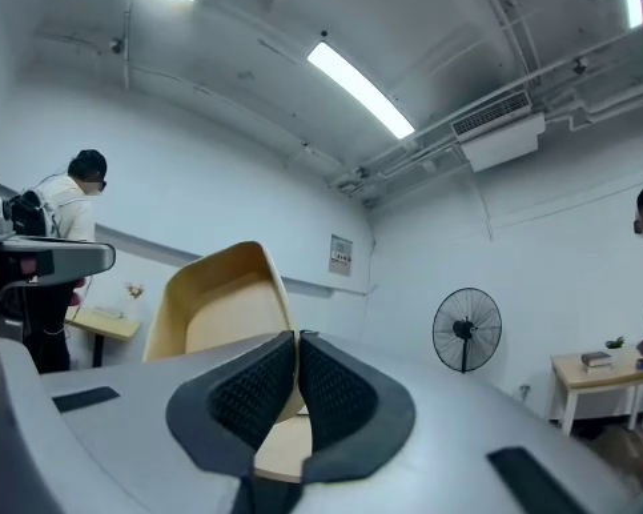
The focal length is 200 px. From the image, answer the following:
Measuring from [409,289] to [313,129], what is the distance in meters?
2.503

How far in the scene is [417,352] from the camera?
2.421m

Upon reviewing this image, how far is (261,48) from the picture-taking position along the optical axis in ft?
4.072

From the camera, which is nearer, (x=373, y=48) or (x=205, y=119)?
(x=373, y=48)

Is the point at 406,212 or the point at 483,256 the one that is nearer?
the point at 483,256

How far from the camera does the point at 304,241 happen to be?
100.78 inches

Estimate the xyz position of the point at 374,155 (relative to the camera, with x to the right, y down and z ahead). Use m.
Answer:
(0.784, -1.426, 2.602)

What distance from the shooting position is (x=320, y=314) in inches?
109.18

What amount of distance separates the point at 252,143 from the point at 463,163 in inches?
111.30

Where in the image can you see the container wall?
(218, 297)

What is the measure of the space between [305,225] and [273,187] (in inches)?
25.57

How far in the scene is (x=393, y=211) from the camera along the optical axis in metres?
3.204

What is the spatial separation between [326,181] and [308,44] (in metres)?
1.875

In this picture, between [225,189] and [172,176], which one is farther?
[225,189]

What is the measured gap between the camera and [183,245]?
5.361 feet

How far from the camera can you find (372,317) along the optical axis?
3098mm

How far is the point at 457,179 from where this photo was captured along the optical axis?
7.848 feet

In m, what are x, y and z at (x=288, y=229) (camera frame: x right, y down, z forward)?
(-0.406, -0.330, 2.415)
